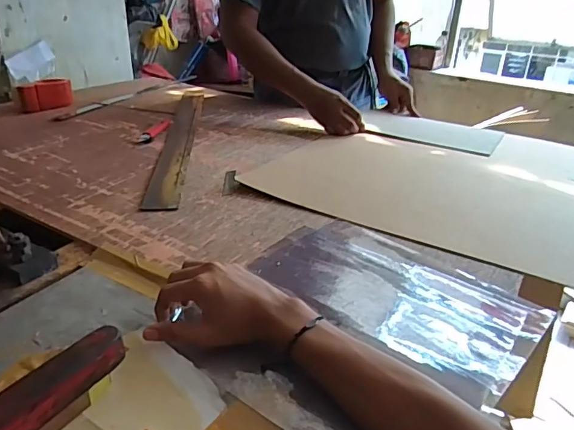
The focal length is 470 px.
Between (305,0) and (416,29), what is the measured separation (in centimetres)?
144.8

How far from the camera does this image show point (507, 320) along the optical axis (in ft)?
1.63

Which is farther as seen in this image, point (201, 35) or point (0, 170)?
point (201, 35)

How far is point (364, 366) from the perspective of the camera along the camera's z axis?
1.271ft

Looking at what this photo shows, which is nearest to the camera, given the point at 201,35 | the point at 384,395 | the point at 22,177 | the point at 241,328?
the point at 384,395

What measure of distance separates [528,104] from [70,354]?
2.20m

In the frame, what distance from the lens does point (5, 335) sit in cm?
47.8

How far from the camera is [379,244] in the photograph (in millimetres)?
620

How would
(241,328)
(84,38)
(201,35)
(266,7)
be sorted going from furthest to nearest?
(201,35) > (84,38) > (266,7) > (241,328)

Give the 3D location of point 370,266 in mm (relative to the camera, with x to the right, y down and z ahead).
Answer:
(106, 65, 582)

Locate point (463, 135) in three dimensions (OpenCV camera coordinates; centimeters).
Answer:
(40.7, -18.3, 106.4)

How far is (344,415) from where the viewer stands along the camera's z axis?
390 millimetres

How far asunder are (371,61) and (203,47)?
854 millimetres

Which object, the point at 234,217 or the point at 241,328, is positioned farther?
the point at 234,217

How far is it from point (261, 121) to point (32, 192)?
1.744ft

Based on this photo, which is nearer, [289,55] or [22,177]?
[22,177]

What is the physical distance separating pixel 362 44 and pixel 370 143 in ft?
1.26

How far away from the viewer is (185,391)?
0.42 meters

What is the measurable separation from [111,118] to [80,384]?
2.692 feet

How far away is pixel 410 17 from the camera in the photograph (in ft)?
7.81

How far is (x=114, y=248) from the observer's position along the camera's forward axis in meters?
0.61

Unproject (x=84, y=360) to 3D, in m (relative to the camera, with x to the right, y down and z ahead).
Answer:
(-0.157, 0.113, 0.363)

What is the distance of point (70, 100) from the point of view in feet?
3.80
